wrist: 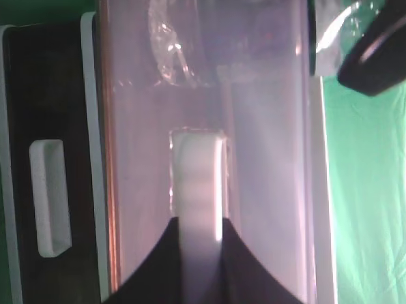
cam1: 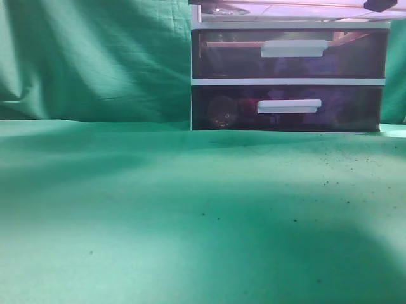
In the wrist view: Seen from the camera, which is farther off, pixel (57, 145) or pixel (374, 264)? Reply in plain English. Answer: Pixel (374, 264), by depth.
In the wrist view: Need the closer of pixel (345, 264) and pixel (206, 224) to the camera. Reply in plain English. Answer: Pixel (206, 224), by the look of it.
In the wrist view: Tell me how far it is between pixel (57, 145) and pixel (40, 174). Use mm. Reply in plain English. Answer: About 33mm, straight-line.
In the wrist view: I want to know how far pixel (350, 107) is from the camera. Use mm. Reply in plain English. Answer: About 473mm.
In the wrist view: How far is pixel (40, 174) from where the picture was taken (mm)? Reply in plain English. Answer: Depth: 292mm.
